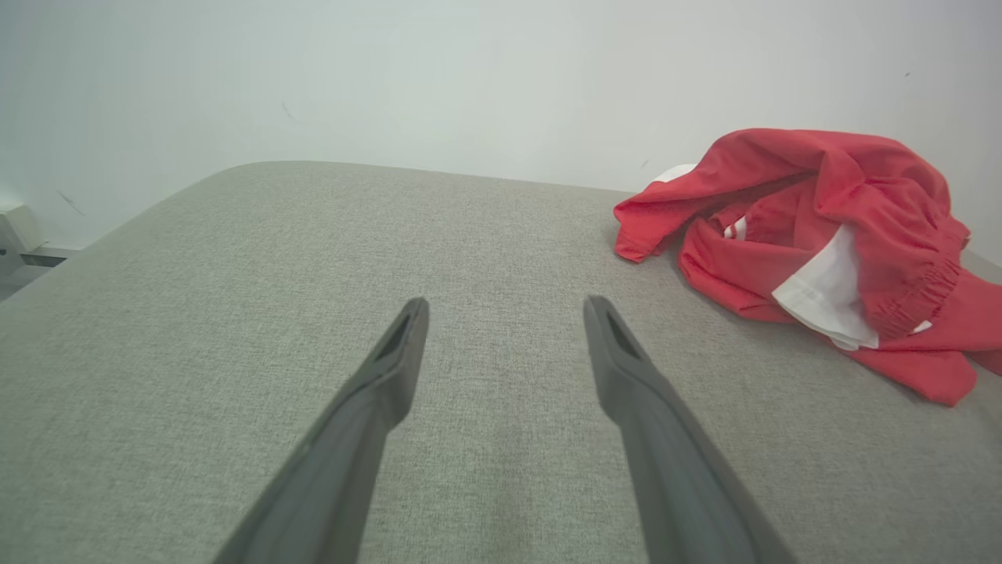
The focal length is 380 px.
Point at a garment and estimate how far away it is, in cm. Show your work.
Position in the image: (821, 242)
Endpoints: (794, 322), (877, 136)
Apparent size = √((877 - 794)² + (322 - 136)²) = 204 px
Real size ≈ 12.9 cm
Depth = focal length × real size / apparent size = 380 × 12.9 / 204 = 24.0 cm
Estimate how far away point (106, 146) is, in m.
0.632
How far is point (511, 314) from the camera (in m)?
0.256
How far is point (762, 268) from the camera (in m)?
0.248
